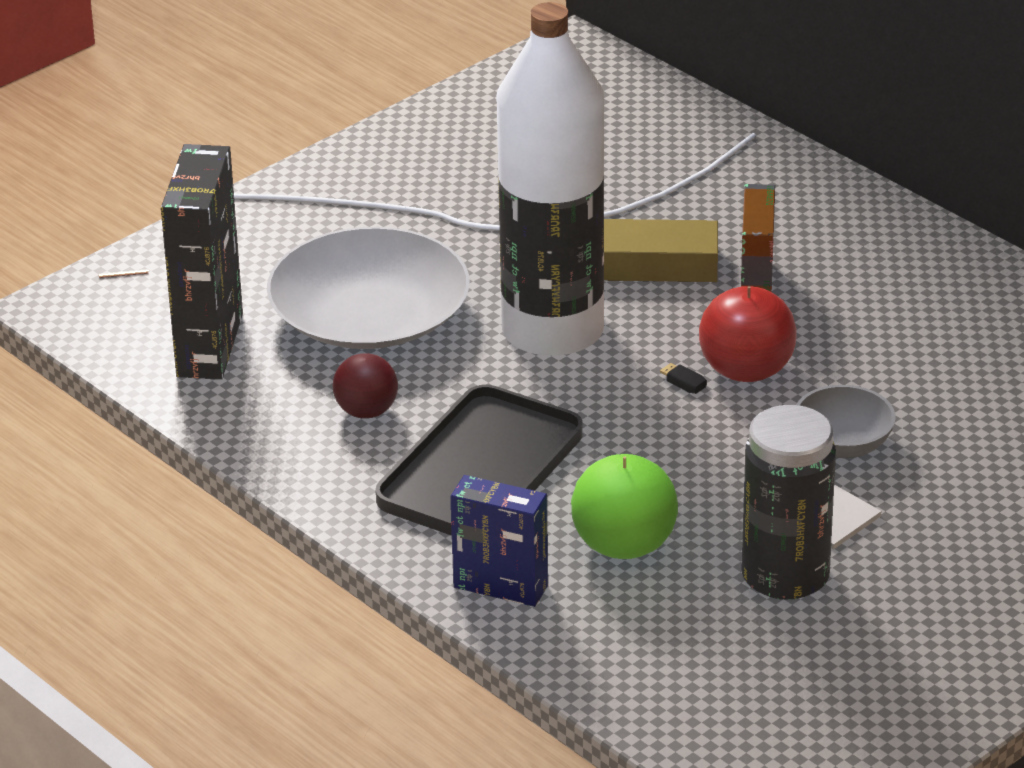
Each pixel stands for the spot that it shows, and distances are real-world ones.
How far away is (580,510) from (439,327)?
1.123 ft

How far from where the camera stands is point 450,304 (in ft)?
9.722

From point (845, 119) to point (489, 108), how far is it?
341 mm

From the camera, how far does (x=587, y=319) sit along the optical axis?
2923 mm

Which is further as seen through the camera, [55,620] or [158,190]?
[158,190]

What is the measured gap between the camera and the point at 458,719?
3925 mm

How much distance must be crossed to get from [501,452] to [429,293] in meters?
0.230

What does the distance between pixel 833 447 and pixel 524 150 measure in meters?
0.389

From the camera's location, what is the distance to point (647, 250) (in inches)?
118.17

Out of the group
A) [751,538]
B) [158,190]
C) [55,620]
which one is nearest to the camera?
[751,538]

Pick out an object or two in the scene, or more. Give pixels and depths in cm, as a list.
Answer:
- bottle (551, 192): 283.3 cm
- bowl (368, 286): 301.2 cm

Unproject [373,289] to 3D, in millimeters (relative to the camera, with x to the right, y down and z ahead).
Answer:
(-121, -82, 3008)

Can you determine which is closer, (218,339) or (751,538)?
(751,538)

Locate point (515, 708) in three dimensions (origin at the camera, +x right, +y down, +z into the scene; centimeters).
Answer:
(0.3, 24.6, 261.2)

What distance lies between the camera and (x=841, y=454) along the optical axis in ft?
9.145

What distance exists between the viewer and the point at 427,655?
4.015 meters

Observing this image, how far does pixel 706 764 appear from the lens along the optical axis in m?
2.521

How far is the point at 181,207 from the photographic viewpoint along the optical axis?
281.1 cm
